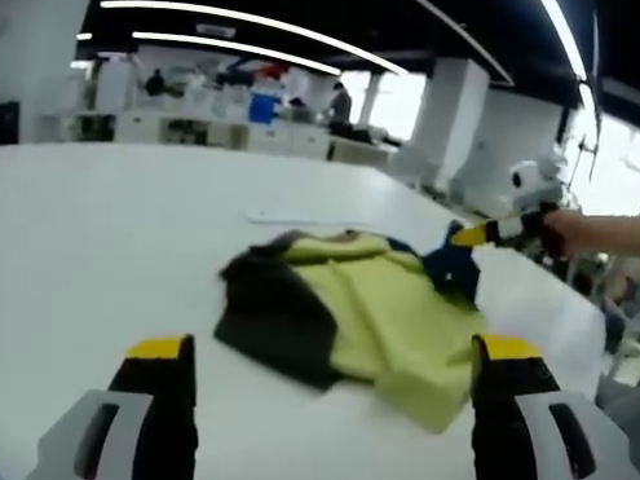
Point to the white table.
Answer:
(62, 242)

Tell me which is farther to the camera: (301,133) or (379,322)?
(301,133)

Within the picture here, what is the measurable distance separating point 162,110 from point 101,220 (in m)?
1.960

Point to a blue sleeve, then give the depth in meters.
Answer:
(450, 271), 0.359 meters

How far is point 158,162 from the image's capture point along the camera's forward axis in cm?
67.9

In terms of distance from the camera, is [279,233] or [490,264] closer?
[279,233]

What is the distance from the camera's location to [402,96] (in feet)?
15.122

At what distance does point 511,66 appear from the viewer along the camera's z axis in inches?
109.66

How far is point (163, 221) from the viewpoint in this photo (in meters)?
0.404

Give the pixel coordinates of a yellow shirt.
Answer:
(379, 313)

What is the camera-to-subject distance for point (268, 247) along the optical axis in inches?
14.29

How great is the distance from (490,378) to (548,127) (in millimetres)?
4803

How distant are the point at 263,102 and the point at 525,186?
2.365 meters

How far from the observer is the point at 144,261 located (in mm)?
303

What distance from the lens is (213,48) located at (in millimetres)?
4572

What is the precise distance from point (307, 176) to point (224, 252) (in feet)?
1.788

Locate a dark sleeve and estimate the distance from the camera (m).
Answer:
[276, 313], 0.268 m

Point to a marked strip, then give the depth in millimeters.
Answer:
[295,219], 536 millimeters

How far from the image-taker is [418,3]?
2.101m

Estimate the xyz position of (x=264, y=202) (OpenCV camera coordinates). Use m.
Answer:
(-0.120, -0.080, 0.581)

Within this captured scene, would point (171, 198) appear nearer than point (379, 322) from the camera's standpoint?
No

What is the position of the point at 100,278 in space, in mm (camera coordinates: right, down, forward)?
(-262, 51, 247)
